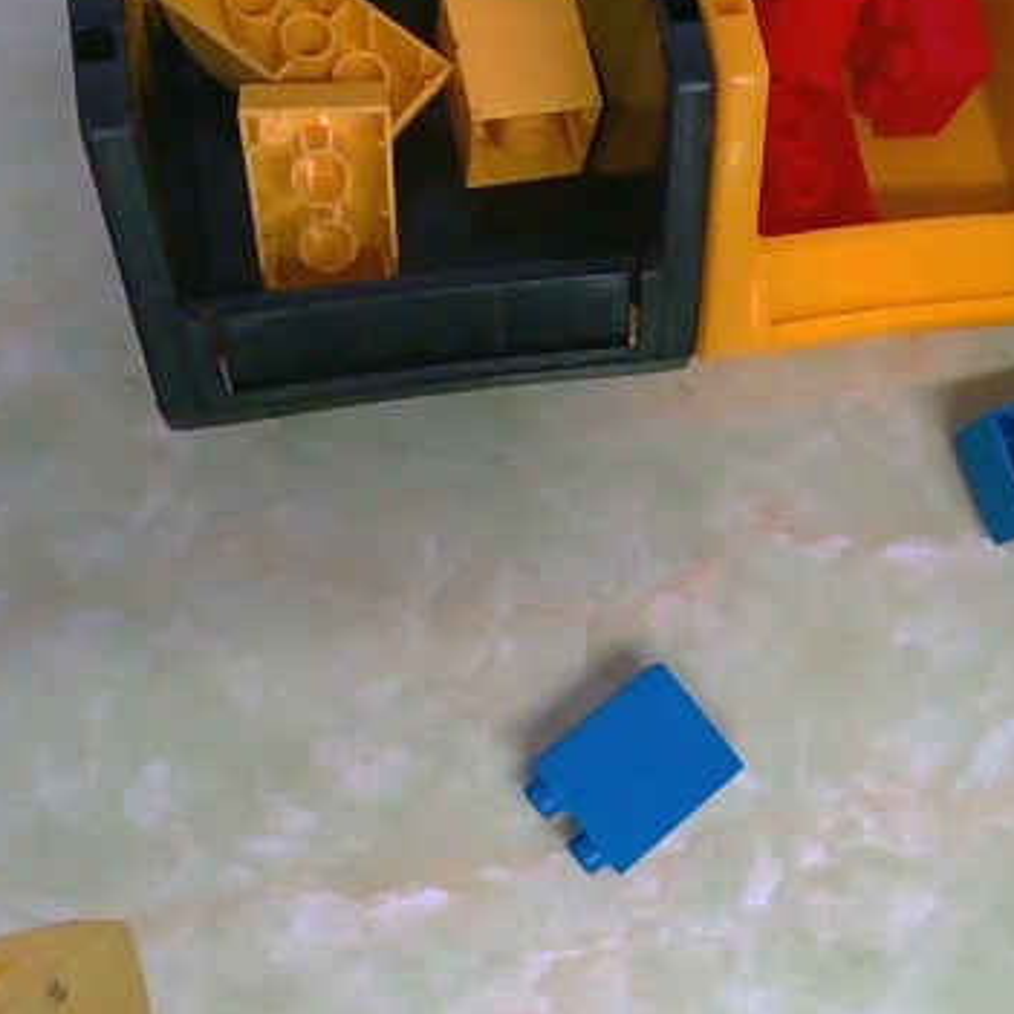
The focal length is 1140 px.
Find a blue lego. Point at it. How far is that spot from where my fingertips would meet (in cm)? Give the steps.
Where the fingertips would meet: at (599, 911), depth ≈ 9.5 cm
Blue lego: at (648, 758), depth ≈ 25.9 cm
Forward = object depth - fingertip depth = 25.9 - 9.5 = 16.4 cm
Right of the fingertips ≈ 1.3 cm
Down from the fingertips ≈ 1.6 cm
Total distance = √(forward² + right² + down²) = √(16.4² + 1.3² + 1.6²) = 16.5 cm
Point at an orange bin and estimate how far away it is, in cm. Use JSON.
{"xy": [1006, 183], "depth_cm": 32.0}
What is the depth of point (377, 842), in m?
0.260
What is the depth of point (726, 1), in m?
0.228
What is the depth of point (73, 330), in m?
0.272
